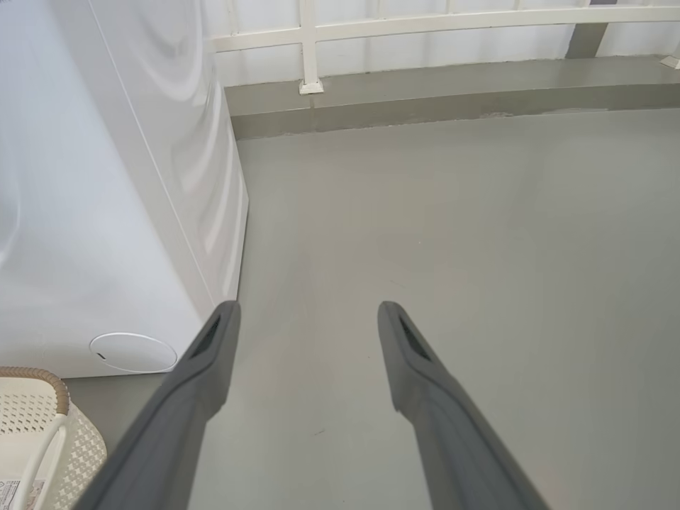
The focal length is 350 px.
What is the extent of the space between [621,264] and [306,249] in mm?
493

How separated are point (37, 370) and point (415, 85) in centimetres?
101.5

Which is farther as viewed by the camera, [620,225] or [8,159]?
[620,225]

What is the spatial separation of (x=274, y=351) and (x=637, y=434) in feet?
1.397

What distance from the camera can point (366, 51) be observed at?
1.013m

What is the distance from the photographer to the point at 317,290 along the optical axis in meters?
0.557

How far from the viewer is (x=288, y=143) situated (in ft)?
2.901

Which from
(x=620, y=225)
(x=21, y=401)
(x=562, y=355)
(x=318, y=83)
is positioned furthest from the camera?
(x=318, y=83)

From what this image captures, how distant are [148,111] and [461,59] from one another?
3.504ft

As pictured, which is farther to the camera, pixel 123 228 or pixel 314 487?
pixel 314 487

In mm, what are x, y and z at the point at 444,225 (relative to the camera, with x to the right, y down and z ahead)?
(183, -52, 657)

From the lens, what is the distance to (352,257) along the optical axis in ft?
1.993

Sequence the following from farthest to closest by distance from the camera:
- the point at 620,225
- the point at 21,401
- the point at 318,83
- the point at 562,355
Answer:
the point at 318,83, the point at 620,225, the point at 562,355, the point at 21,401

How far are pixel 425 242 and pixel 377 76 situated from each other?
2.071 ft

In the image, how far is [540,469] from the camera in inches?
15.22

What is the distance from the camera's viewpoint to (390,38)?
1002mm

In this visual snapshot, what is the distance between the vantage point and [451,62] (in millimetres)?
1077

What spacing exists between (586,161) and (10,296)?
3.251ft

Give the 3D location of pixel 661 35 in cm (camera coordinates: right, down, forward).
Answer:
(89.6, -61.2, 103.0)

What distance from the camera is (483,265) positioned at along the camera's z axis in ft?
1.934

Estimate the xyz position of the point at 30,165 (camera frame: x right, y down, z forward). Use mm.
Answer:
(-216, -63, 216)

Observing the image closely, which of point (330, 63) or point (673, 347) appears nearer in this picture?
point (673, 347)

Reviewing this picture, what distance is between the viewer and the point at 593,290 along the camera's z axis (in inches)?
21.60
